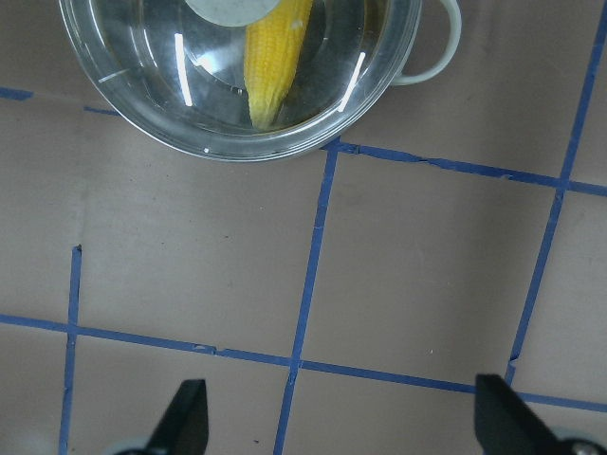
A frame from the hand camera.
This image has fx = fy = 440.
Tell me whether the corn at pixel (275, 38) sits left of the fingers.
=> yes
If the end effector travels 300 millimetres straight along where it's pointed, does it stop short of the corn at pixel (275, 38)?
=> no
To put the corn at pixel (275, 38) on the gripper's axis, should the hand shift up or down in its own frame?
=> up
